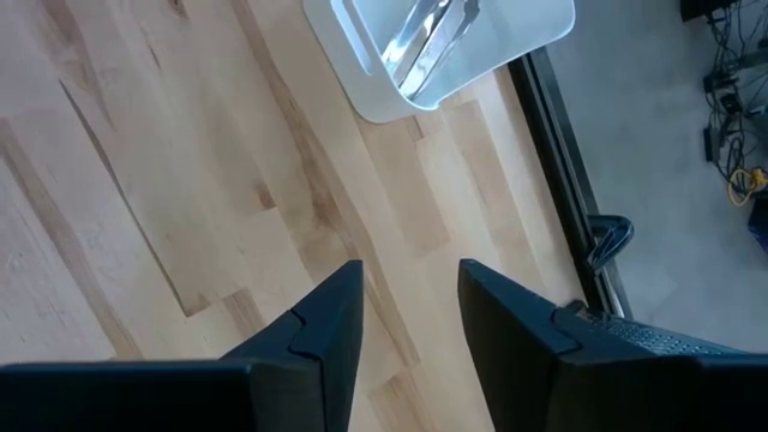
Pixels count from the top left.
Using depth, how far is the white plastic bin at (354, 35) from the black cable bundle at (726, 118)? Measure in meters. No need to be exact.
2.91 m
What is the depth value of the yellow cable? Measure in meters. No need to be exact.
2.44 m
